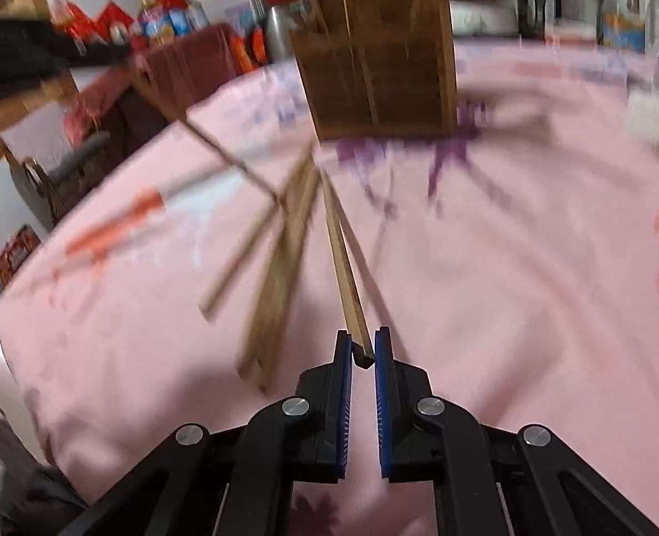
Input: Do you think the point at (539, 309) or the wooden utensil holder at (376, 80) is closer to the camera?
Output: the point at (539, 309)
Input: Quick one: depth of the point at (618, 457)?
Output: approximately 0.085 m
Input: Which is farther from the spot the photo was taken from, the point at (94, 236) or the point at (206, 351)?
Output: the point at (94, 236)
